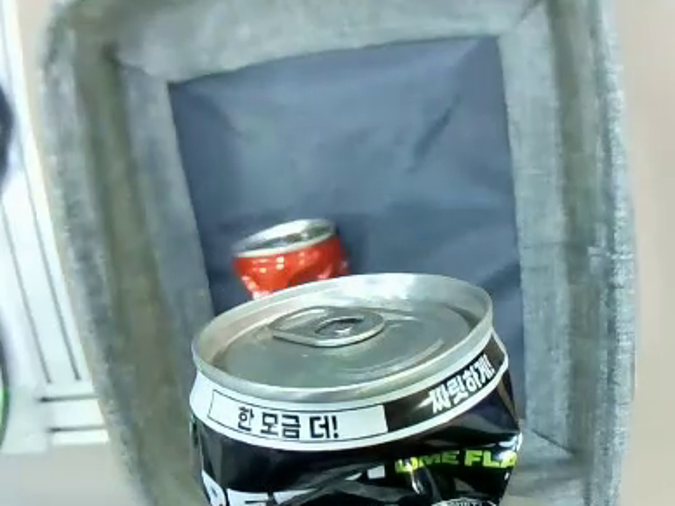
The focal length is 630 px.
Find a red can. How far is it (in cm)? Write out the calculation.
Location: (296, 253)
Endpoints: (234, 270), (340, 242)
Apparent size = √((340 - 234)² + (270 - 242)²) = 110 px
Actual size ≈ 4.8 cm
Distance = focal length × actual size / apparent size = 630 × 4.8 / 110 = 27.5 cm
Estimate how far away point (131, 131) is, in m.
0.292
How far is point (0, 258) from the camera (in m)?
0.468
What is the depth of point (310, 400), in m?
0.098
